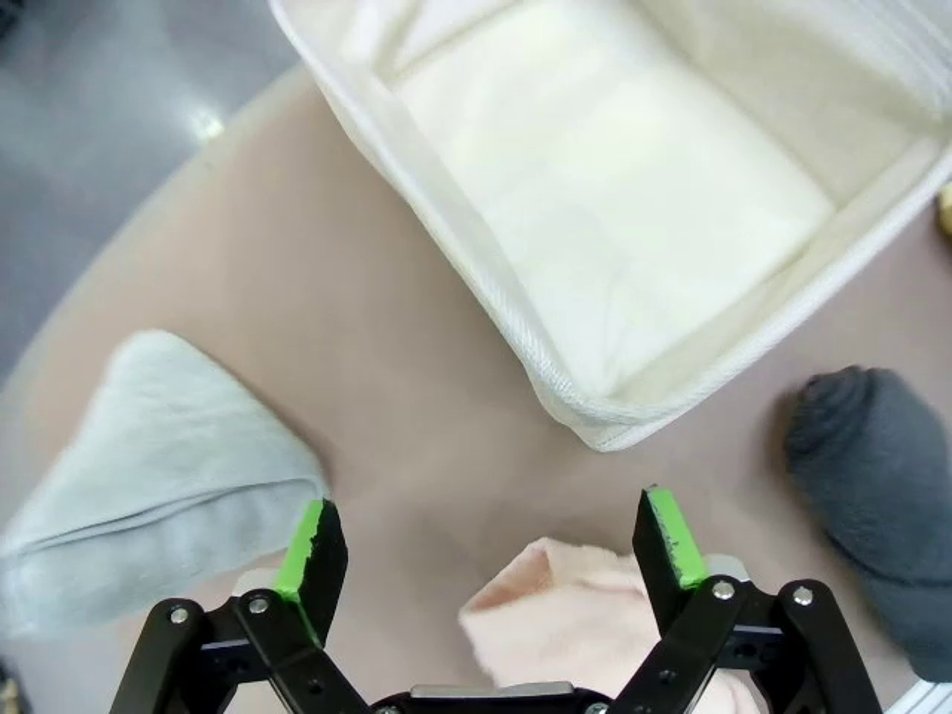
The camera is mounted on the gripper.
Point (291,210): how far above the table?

It's 0.0 centimeters up.

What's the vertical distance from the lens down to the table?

It's 29.1 centimeters up.

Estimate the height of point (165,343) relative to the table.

It's 2.7 centimeters up.

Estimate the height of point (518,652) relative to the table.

Its height is 6.8 centimeters.

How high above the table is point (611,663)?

Its height is 7.5 centimeters.

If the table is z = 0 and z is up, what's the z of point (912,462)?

Its height is 7.4 centimeters.

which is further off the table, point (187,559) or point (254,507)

It's point (187,559).

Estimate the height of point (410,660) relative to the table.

It's 0.0 centimeters up.

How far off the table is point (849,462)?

Its height is 6.7 centimeters.

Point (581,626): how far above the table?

Its height is 7.5 centimeters.

